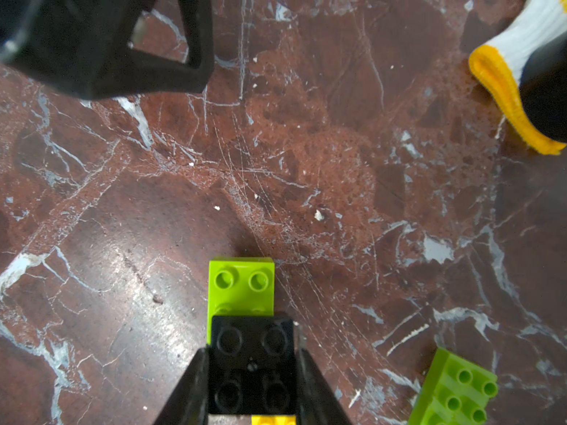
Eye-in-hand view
In the wrist camera view, aligning the jaws with the green brick @ (x=460, y=387) takes a move of 12.3 cm to the right and 6.1 cm down.
Ignoring sideways offset, the green brick @ (x=460, y=387) is ahead of the fingertips along the approach axis by 2.6 cm.
